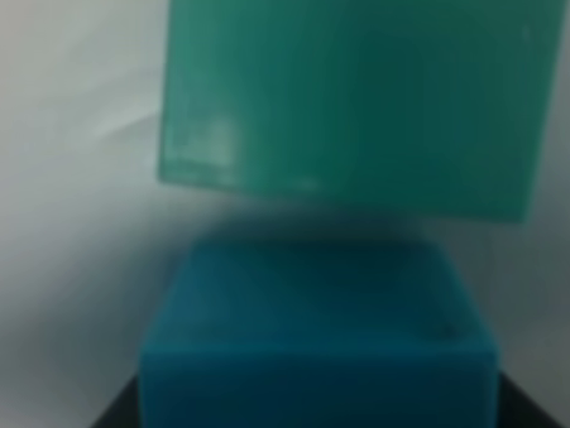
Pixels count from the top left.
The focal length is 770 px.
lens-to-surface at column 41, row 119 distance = 12.8 centimeters
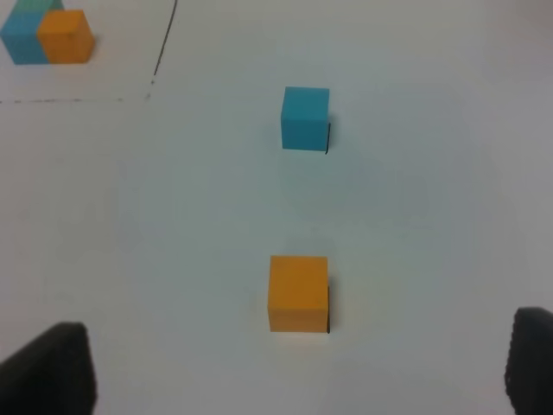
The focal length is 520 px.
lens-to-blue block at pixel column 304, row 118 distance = 46.4 centimeters
